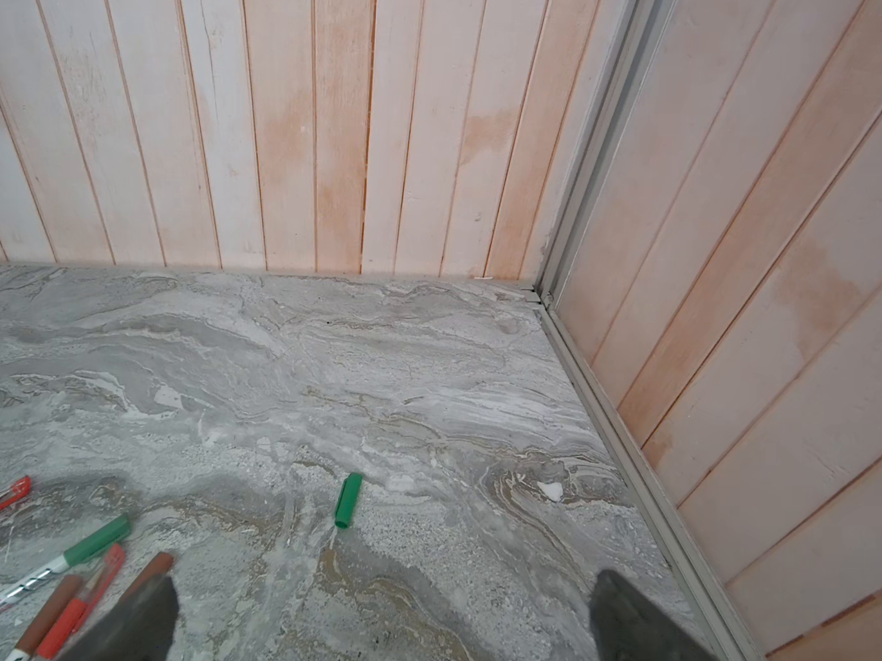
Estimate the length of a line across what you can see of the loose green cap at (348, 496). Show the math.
Physical size ≈ 4.4 cm
Edges: (340, 528), (355, 472)
Size in the image = √((355 − 340)² + (528 − 472)²) = 58 px
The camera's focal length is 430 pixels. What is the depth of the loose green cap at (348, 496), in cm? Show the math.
Depth = focal length × physical size / size in the image = 430 × 4.4 / 58 = 32.6 cm
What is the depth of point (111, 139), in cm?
52.5
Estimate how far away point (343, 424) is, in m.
0.41
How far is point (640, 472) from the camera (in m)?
0.43
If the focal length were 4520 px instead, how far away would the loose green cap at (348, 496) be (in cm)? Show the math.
Depth = focal length × physical size / size in the image = 4520 × 4.4 / 58 = 342.9 cm
